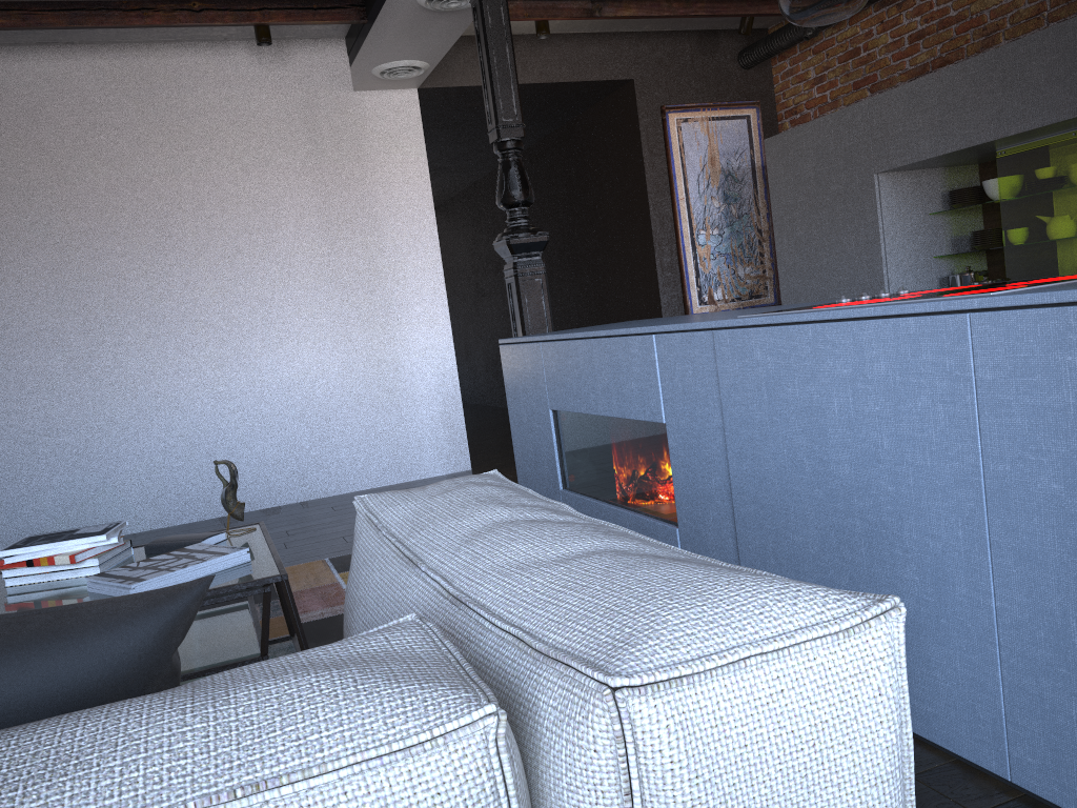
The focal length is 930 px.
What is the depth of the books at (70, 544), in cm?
247.0
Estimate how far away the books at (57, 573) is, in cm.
247.9
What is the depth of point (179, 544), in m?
2.578
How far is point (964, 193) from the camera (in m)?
4.946
